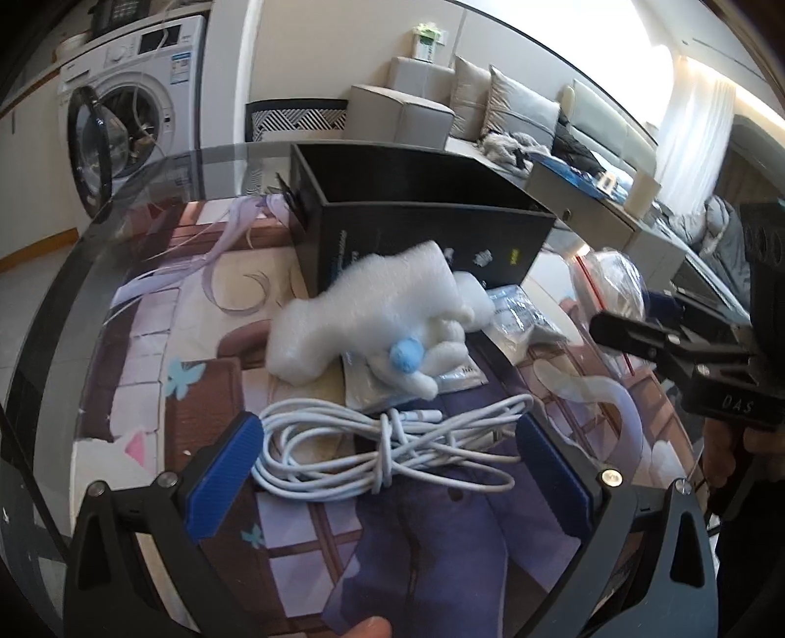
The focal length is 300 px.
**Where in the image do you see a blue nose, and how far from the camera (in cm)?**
(x=406, y=355), 11.6 cm

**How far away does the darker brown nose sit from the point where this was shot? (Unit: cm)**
Not visible.

